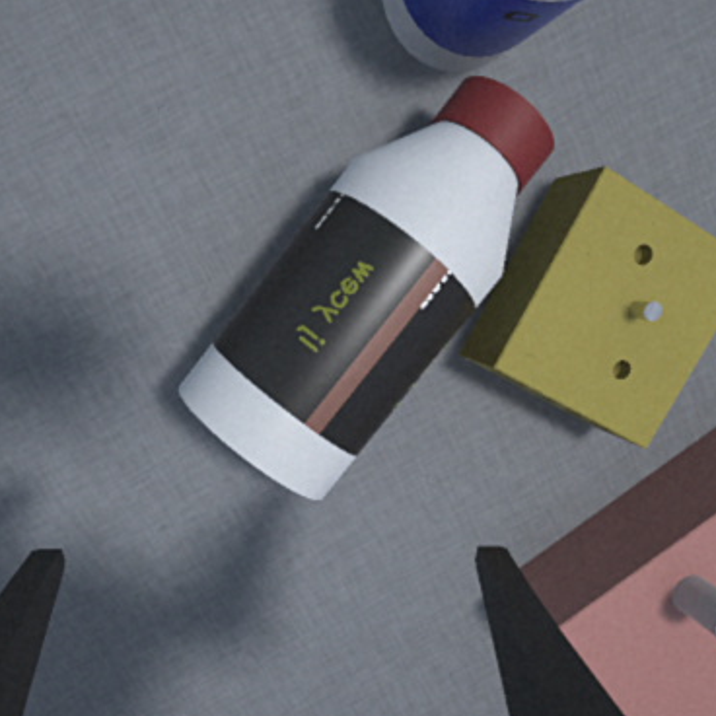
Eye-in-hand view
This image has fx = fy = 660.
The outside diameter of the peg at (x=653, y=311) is 0.5 centimeters.
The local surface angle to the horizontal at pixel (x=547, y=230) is 90 deg.
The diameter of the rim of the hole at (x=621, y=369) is 0.6 centimeters.
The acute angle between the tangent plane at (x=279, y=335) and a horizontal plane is 38 deg.
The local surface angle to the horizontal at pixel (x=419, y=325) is 24 deg.
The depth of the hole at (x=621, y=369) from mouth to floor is 0.5 centimeters.
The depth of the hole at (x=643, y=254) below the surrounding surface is 0.5 centimeters.
